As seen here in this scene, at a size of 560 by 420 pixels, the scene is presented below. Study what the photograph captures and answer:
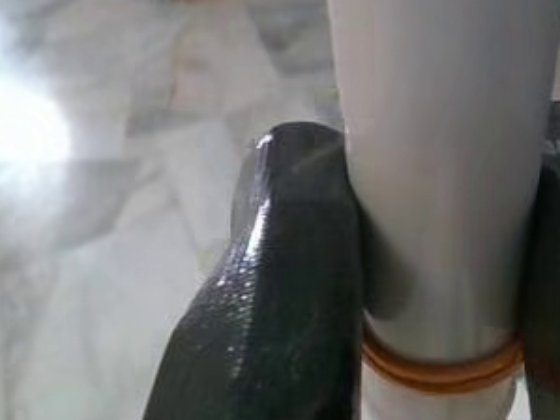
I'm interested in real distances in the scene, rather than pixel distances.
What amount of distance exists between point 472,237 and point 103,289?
3.913ft

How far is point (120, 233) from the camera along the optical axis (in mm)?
1321

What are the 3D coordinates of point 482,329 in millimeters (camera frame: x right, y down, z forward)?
(24, 14, 89)

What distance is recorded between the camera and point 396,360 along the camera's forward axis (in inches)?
3.76

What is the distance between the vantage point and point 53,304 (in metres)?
1.227

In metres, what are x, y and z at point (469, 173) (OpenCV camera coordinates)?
(0.018, -0.003, 0.071)

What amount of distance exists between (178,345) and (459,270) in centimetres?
3.0

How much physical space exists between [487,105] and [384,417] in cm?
5.8

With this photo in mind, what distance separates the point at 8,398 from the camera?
111.5 centimetres

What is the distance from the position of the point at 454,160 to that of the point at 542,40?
1.6 cm

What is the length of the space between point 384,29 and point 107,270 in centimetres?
123.0

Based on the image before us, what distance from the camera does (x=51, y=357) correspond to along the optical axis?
1.152 meters

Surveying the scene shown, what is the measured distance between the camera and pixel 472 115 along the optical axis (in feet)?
0.218

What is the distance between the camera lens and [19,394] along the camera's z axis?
1117 millimetres

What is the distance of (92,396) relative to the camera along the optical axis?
1087mm

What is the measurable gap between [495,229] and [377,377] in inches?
1.22

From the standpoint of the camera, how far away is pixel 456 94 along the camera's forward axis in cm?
6.5

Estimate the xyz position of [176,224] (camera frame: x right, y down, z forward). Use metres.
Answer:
(-0.165, 0.020, 1.307)
